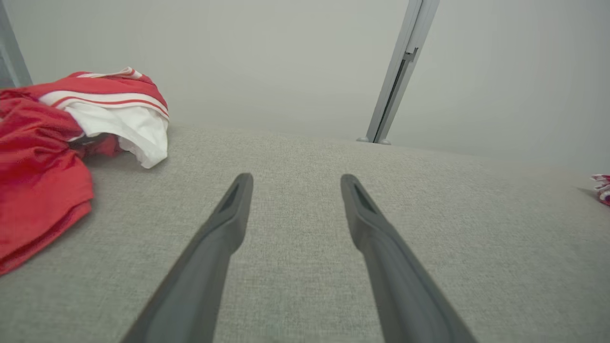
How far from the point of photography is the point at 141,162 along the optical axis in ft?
0.80

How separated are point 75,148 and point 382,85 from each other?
63.1 cm

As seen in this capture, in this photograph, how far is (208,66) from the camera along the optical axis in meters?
0.60

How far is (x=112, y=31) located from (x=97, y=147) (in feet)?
1.61

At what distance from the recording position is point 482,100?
0.65 m

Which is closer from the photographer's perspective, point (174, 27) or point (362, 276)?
point (362, 276)

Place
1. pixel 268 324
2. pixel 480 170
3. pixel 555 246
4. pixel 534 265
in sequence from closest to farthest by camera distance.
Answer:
pixel 268 324 → pixel 534 265 → pixel 555 246 → pixel 480 170

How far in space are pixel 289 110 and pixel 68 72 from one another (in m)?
0.60

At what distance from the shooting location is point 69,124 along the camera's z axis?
0.697 ft

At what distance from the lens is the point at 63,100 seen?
21.7 cm

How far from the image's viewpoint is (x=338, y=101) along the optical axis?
64.9 centimetres

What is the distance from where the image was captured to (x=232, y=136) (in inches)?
13.69

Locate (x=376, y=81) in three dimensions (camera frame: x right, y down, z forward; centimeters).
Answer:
(19.3, -22.0, 62.1)

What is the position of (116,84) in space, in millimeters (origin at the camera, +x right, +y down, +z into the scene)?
(-225, -96, 272)

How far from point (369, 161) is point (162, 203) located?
0.844 feet

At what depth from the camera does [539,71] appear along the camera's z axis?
1.969ft

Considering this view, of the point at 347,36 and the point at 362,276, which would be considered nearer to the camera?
the point at 362,276

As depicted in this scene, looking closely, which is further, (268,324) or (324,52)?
(324,52)

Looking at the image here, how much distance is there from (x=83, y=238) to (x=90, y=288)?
0.157 ft

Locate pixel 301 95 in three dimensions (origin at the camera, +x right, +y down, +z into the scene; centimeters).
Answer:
(-0.7, -19.0, 63.9)

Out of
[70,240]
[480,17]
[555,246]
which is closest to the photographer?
[70,240]

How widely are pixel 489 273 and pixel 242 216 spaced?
227 mm

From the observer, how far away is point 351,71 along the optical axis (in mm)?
607
